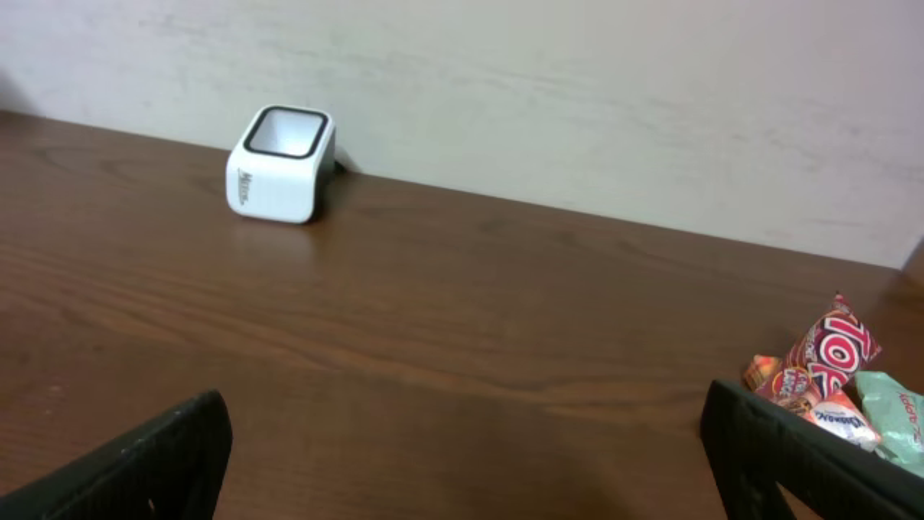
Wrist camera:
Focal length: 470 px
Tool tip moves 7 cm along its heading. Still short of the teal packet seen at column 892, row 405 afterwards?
yes
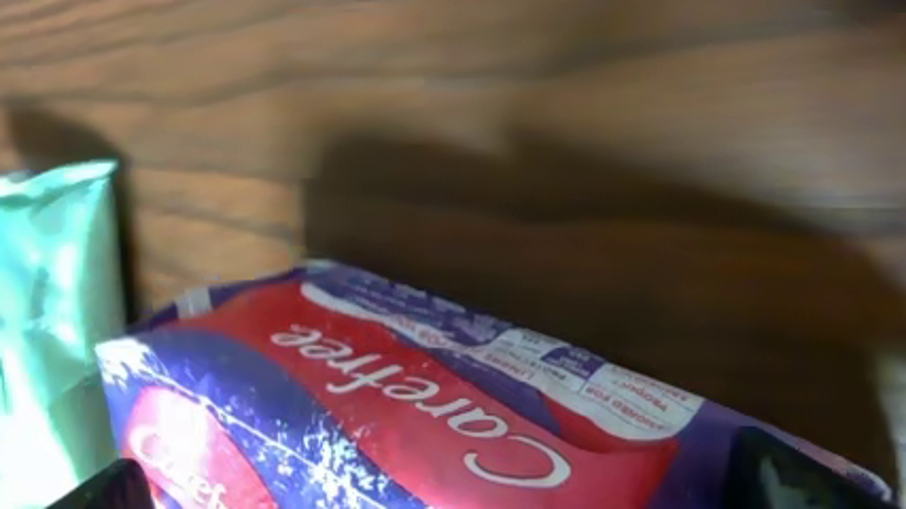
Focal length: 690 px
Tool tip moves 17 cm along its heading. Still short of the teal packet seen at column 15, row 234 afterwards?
no
